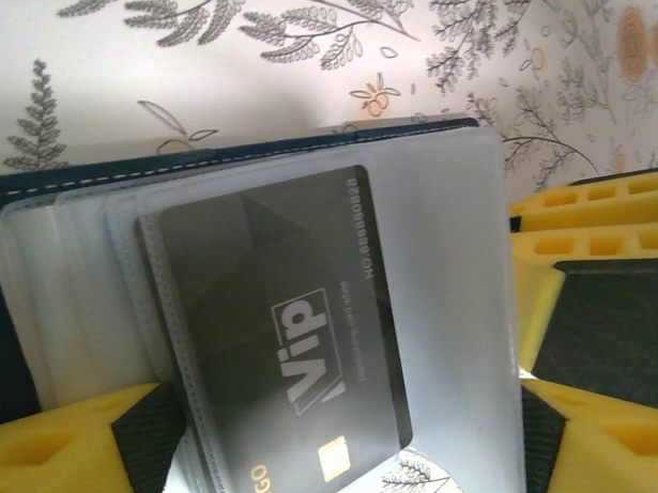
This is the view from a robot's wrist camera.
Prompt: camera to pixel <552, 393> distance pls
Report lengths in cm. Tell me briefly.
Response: It's roughly 8.2 cm from the lens.

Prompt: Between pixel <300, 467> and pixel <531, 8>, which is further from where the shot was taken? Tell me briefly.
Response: Pixel <531, 8> is further.

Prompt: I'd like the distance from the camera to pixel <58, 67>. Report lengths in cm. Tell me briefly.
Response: 8.3 cm or so.

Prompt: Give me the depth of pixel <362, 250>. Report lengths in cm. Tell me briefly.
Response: About 11.0 cm from the camera.

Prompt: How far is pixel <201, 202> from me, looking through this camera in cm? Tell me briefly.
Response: 8.9 cm.

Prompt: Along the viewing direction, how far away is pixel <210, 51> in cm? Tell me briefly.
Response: Looks like 10.0 cm.

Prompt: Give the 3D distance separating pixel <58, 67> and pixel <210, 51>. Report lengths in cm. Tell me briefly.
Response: Looks like 3.3 cm.

